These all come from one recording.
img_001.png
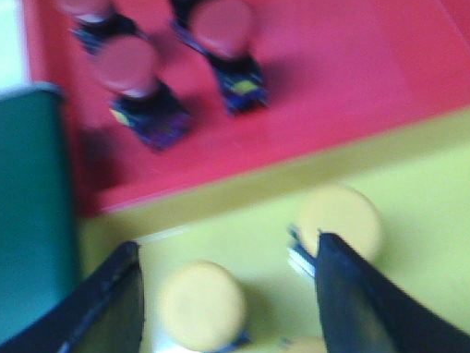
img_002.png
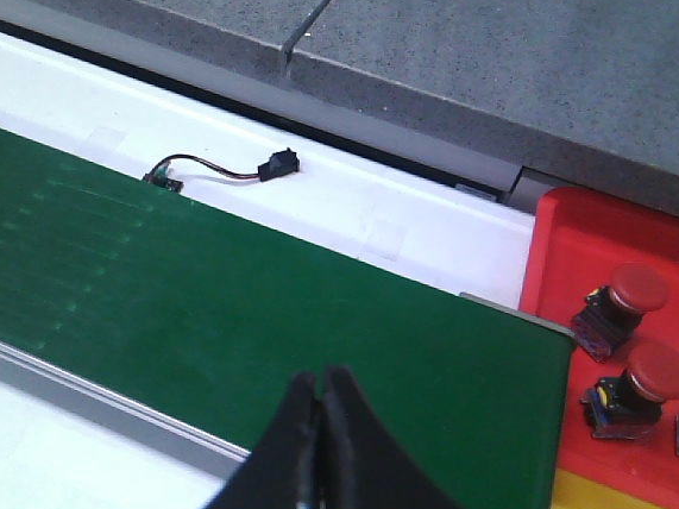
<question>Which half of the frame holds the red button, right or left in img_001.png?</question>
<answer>left</answer>
